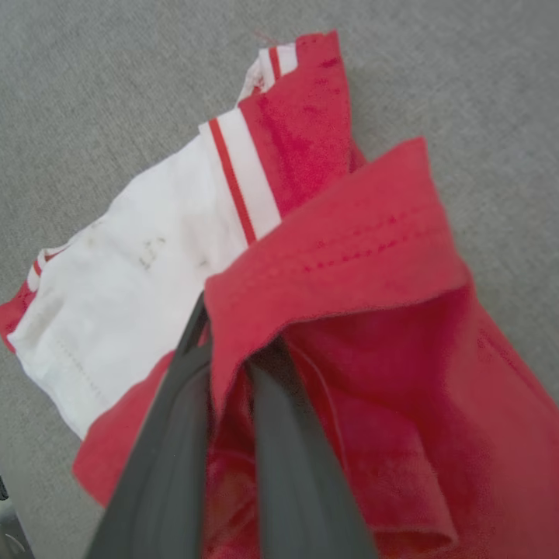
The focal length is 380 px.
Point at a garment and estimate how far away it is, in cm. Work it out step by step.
Location: (109, 289)
Edges: (29, 376), (343, 70)
Apparent span = √((343 − 29)² + (376 − 70)²) = 438 px
Actual span ≈ 17.4 cm
Depth = focal length × actual span / apparent span = 380 × 17.4 / 438 = 15.1 cm
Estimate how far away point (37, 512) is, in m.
0.181
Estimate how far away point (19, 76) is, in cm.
21.7
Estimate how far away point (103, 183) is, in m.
0.186
